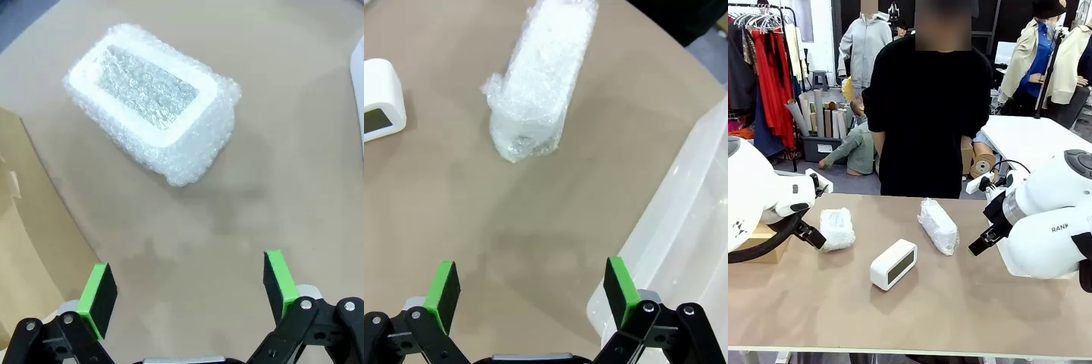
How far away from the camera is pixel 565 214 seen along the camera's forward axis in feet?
0.901

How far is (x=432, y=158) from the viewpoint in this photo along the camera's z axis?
25.5 cm

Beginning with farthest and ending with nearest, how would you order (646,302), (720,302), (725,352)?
(720,302) > (725,352) > (646,302)

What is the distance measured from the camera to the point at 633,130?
0.308 metres

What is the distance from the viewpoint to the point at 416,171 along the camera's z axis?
0.249 metres

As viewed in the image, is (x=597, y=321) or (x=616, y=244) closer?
(x=597, y=321)

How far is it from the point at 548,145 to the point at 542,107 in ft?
0.211

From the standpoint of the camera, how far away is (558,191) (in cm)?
27.7

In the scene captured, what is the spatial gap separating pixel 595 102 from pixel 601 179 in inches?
3.54

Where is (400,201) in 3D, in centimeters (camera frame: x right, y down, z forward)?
(-14.0, 1.8, 24.1)

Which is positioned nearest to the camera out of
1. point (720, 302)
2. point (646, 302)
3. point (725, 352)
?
point (646, 302)

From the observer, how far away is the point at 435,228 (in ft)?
0.804

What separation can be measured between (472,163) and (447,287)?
15.5 centimetres

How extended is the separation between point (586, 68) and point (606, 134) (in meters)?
0.084

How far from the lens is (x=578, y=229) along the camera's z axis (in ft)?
0.902

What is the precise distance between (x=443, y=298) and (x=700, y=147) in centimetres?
25.3

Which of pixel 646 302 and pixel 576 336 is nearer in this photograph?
pixel 646 302

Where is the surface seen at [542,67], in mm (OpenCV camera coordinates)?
(-2, -92, 208)

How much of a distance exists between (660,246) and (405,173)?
0.235m

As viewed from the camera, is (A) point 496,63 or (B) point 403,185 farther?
(A) point 496,63

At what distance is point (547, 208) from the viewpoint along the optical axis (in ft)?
0.891

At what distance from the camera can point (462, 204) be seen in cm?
25.4

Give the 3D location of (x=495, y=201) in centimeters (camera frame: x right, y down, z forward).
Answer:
(-4.8, 1.9, 26.2)
